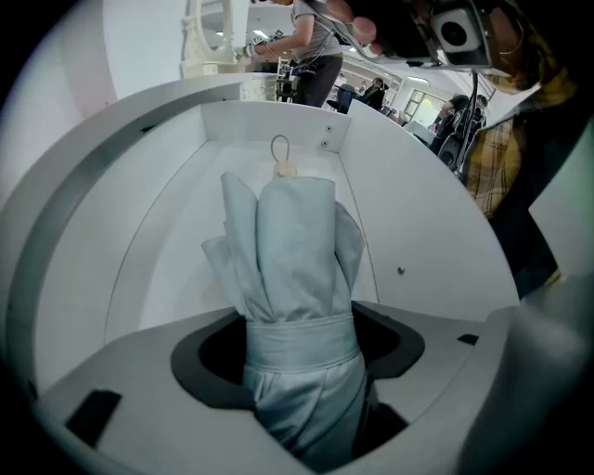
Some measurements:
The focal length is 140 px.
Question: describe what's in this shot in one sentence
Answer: A folded light blue umbrella is held in front of the camera against a white curved surface, with people and a bright room in the background.

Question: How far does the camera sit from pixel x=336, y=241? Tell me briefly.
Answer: About 0.090 m.

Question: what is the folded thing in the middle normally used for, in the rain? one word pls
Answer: Shelter

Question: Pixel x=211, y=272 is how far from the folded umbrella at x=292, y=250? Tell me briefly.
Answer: Roughly 0.090 m in a straight line.

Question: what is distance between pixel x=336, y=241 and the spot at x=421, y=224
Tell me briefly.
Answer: They're about 0.071 m apart.

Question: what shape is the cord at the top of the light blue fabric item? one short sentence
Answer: It's a thin loop.

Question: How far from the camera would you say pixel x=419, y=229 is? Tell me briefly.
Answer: 0.089 m, roughly.

